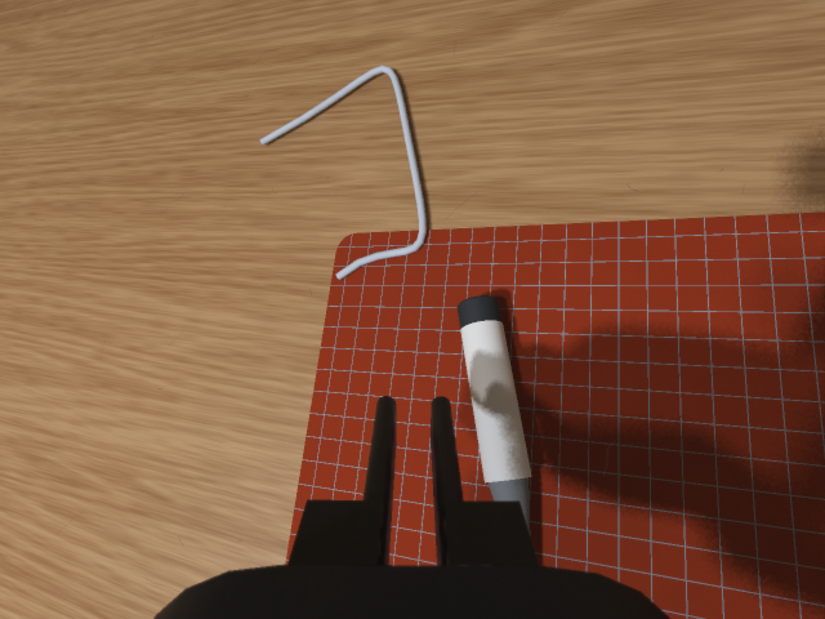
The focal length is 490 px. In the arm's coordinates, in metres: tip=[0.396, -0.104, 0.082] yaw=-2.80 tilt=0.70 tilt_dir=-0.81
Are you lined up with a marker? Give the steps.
Marker: pixel (495, 401)
Going straight down, the gripper lands at: (459, 430)
Gap right in the picture: about 0.019 m
Gap up in the picture: about 0.010 m
Picture right, in the arm's axes = (cos(yaw), sin(yaw)) = (cos(-2.80), sin(-2.80)) = (-0.942, -0.335)
Picture up, in the arm's axes = (-sin(yaw), cos(yaw)) = (0.335, -0.942)
Move = gap right * picture right + gap up * picture up = 0.019 * (-0.942, -0.335) + 0.010 * (0.335, -0.942) = (-0.015, -0.016) m
Goal = tip + move = (0.396, -0.104) + (-0.015, -0.016) = (0.381, -0.120) m
Length of the move = sqrt((-0.015)^2 + (-0.016)^2) = 0.022 m
Lined up (within 0.02 m)? 0.022 >= 0.02, so no
